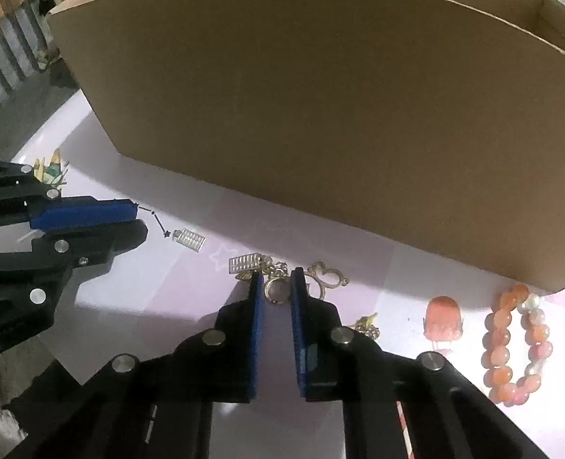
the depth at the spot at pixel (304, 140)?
10.1 cm
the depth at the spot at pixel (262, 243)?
14.2 cm
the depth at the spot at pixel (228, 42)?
7.3 cm
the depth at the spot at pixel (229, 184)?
15.4 cm
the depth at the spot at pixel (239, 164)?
13.3 cm
